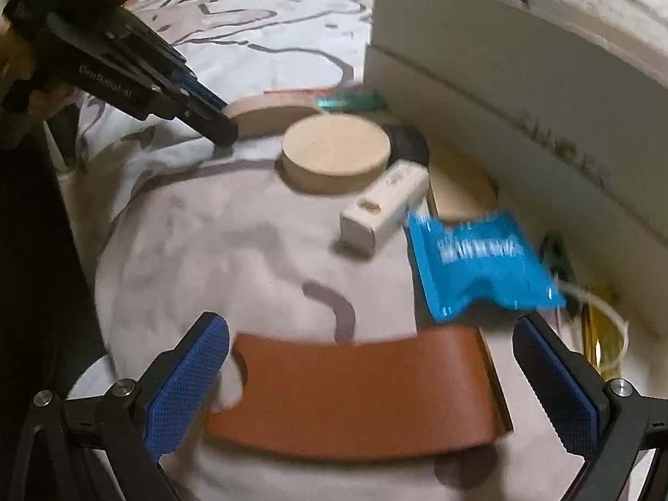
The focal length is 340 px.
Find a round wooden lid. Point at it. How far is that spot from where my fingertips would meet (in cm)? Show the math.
Where the fingertips would meet: pixel (375, 311), depth ≈ 12.9 cm
Round wooden lid: pixel (331, 152), depth ≈ 19.3 cm
Forward = object depth - fingertip depth = 19.3 - 12.9 = 6.4 cm
Right of the fingertips ≈ -2.5 cm
Down from the fingertips ≈ -7.5 cm
Straight-line distance = √(forward² + right² + down²) = √(6.4² + (-2.5)² + (-7.5)²) = 10.2 cm
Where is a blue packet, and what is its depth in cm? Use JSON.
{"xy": [467, 263], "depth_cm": 14.2}
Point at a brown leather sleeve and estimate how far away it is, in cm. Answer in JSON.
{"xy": [422, 396], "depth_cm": 10.2}
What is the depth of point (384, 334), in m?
0.134
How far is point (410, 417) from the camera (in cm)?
9.7
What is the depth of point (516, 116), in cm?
18.0
